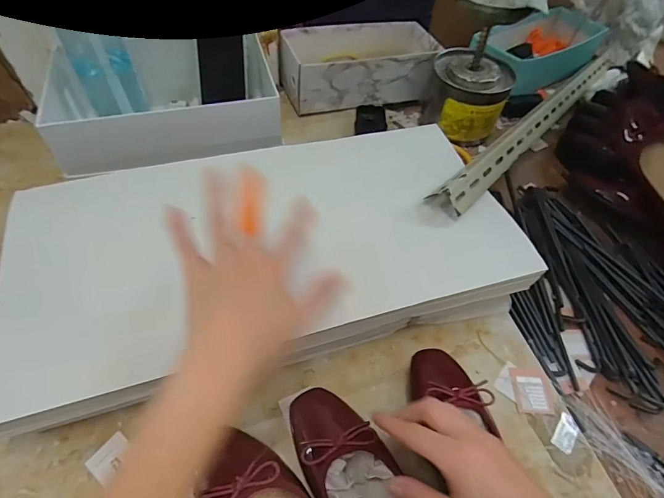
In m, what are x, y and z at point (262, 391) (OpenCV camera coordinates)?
(-0.072, 0.147, 0.407)

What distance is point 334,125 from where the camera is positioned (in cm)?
68.3

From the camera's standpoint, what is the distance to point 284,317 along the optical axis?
0.303 m

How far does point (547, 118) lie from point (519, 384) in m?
0.417

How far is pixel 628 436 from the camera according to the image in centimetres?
42.7

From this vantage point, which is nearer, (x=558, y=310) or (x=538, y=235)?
(x=558, y=310)

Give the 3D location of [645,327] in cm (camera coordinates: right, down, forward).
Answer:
(40.1, 10.1, 50.6)

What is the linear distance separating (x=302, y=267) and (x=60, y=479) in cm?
30.3

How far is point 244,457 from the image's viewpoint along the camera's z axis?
367 millimetres

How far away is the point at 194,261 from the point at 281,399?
7.42 inches

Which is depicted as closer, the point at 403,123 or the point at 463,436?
the point at 463,436

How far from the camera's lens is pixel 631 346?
18.65 inches

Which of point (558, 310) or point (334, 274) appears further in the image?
point (558, 310)

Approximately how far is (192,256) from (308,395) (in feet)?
0.617

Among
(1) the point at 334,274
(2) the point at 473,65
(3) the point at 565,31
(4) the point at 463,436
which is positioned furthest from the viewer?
(3) the point at 565,31

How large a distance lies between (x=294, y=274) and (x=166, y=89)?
0.504 m

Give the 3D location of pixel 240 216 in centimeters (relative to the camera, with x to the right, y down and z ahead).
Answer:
(-7.6, -2.7, 33.0)

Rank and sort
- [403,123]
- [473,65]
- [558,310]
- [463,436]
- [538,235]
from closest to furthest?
[463,436] → [558,310] → [538,235] → [473,65] → [403,123]

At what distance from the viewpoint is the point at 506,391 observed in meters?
0.435

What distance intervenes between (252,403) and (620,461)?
0.379m

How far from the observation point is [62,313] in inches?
14.32

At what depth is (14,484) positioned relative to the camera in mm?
357

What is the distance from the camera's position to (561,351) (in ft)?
1.538
